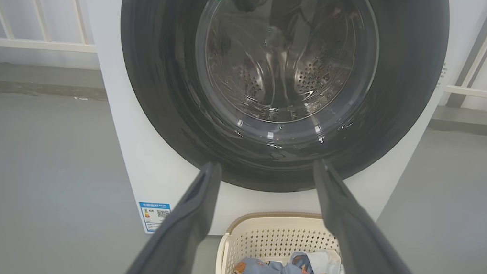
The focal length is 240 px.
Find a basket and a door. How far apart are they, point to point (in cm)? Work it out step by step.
Basket: at (274, 240), depth ~ 53.5 cm
Door: at (159, 77), depth ~ 34.7 cm
Offset across the image ~ 37.5 cm
Depth offset = 53.5 - 34.7 = 18.8 cm
Total distance = sqrt(offset across the image**2 + depth offset**2) = sqrt(37.5**2 + 18.8**2) = 41.9 cm
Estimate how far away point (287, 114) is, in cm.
45.4
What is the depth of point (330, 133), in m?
0.442
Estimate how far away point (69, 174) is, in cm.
70.2
